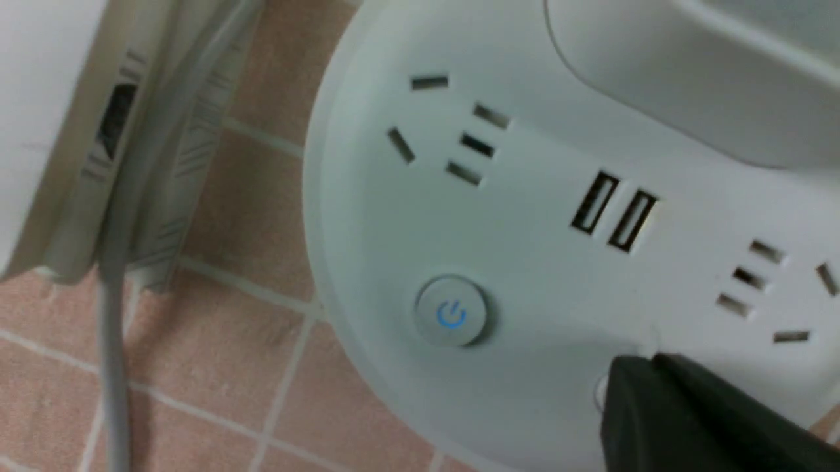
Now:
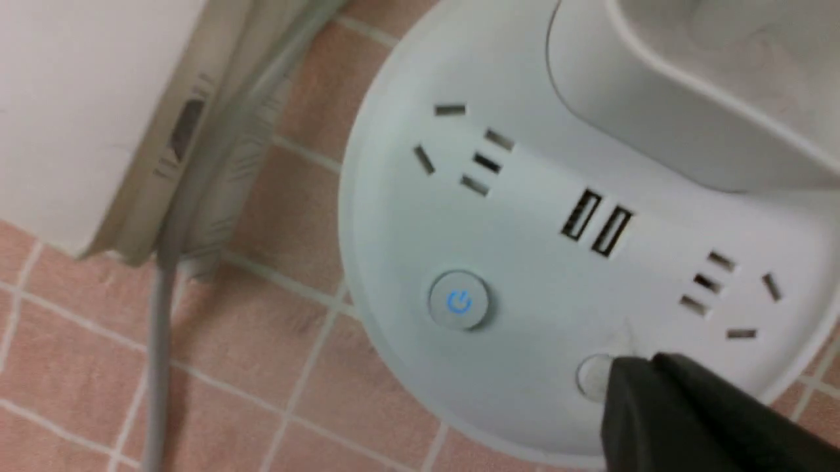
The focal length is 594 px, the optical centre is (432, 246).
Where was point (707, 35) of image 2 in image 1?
out of view
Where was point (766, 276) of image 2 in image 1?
[821, 267]
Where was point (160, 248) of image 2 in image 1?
[101, 260]
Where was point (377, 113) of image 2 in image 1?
[341, 88]
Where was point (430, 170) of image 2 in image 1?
[409, 157]
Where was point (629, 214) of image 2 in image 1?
[652, 199]
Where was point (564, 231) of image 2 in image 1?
[575, 222]
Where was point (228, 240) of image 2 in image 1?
[183, 245]
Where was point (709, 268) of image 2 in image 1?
[751, 260]
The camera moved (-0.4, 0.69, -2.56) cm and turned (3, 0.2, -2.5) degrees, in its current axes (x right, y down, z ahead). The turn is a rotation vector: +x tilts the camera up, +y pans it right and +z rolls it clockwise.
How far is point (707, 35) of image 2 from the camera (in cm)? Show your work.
Same point in image 1: out of view, so can't triangulate
Depth by eye ≈ 13.9 cm
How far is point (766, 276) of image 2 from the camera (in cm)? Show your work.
Same point in image 1: (821, 267)
Lens distortion: small
With the camera's turn undone = (821, 267) rotated by (-3, -0.2, 2.5) degrees = (818, 315)
Parallax in x = 818 - 766 = 52 px
Pixels from centre = 818 - 432 = 386 px
Depth = (focal length · move right - pixels from centre · move ahead) / parallax = (594 · (-0.4) - 386 · (-2.56)) / 52 = (-237.6 - (-988.16)) / 52 = 750.56 / 52 = 14.4 cm
